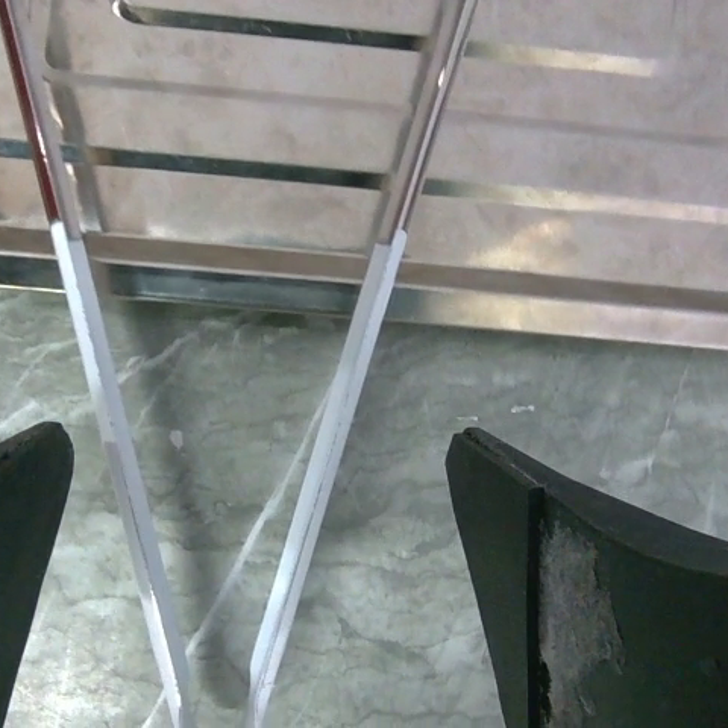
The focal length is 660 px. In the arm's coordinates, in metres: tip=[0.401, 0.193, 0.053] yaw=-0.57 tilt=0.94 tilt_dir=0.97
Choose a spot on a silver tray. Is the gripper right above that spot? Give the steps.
Silver tray: pixel (666, 203)
Spot straight below the gripper: (259, 435)
Error right in the image ≈ 0.125 m
Error up in the image ≈ 0.070 m
Image right, in the arm's axes = (cos(yaw), sin(yaw)) = (cos(-0.57), sin(-0.57)) = (0.842, -0.540)
Image up, in the arm's axes = (-sin(yaw), cos(yaw)) = (0.540, 0.842)
Move = error right × image right + error up × image up = 0.125 × (0.842, -0.540) + 0.070 × (0.540, 0.842) = (0.143, -0.009) m
New position = tip + move = (0.401, 0.193) + (0.143, -0.009) = (0.544, 0.184) m
Distance to move = √(0.143² + (-0.009)²) = 0.143 m
Lined up (within 0.02 m)? 0.143 ≥ 0.02, so no
